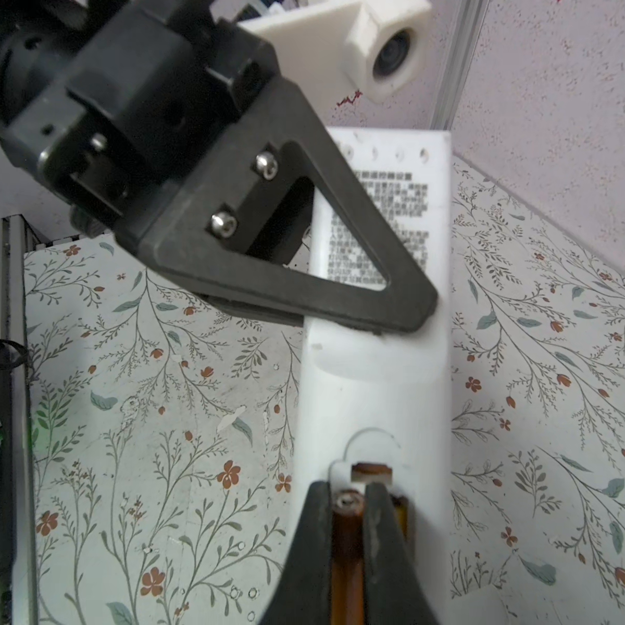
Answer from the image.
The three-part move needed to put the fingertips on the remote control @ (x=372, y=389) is 8 mm to the right, 19 mm up and 21 mm forward.
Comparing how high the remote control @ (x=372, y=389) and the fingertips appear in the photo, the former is higher.
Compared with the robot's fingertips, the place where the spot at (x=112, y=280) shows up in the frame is higher.
